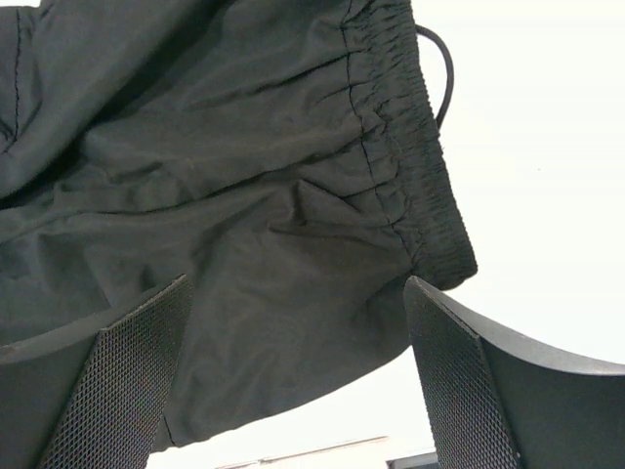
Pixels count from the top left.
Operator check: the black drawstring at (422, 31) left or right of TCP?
For the black drawstring at (422, 31), it's right.
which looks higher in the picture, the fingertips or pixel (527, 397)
In the picture, the fingertips appear higher than pixel (527, 397).
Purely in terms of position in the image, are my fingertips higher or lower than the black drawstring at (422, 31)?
In the image, the fingertips appear lower than the black drawstring at (422, 31).
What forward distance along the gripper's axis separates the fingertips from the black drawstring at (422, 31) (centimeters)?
16.5 centimeters.
